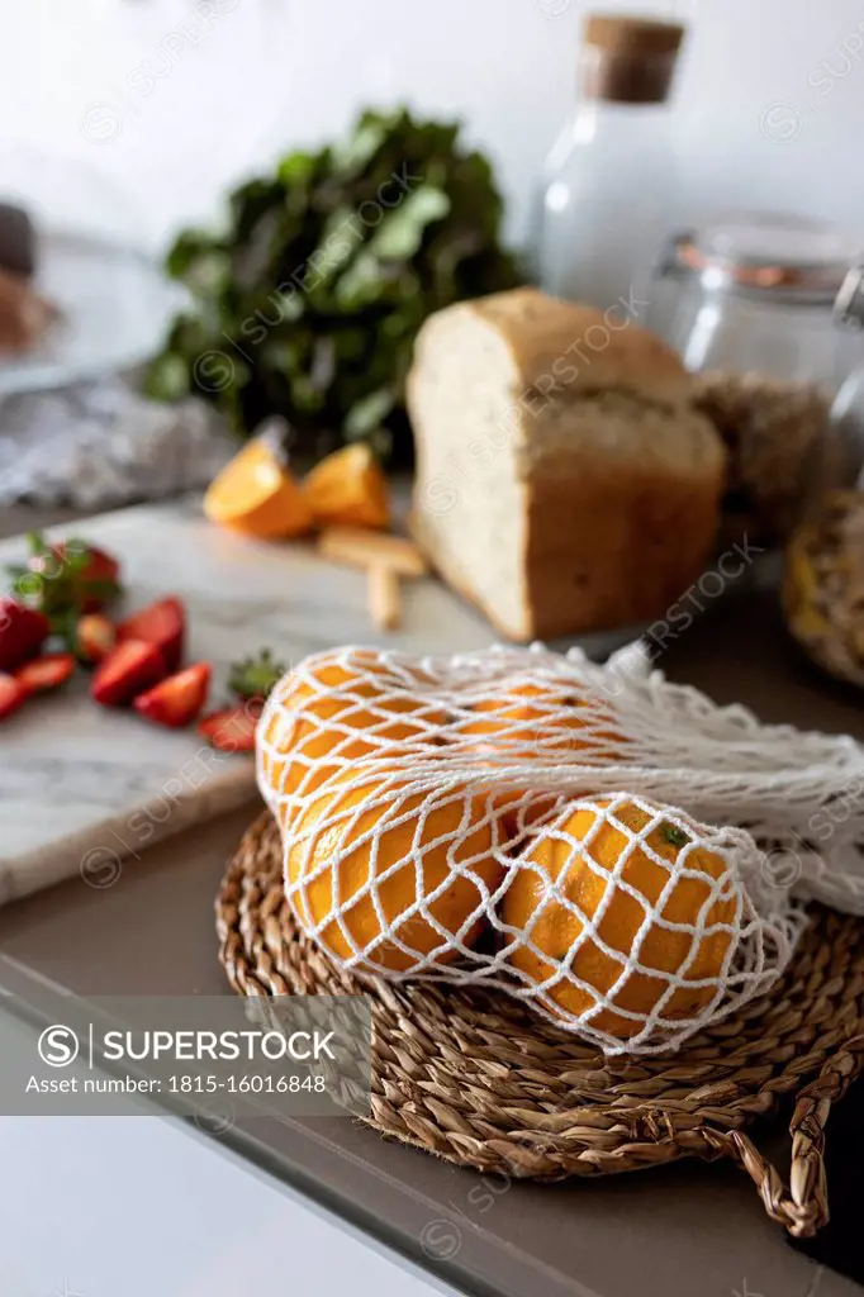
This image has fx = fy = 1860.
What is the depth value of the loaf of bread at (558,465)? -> 0.781 m
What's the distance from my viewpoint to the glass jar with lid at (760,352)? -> 0.851 m
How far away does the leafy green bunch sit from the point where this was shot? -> 0.960 m
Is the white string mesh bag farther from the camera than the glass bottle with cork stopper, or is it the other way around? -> the glass bottle with cork stopper
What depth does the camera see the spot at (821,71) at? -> 0.878 m
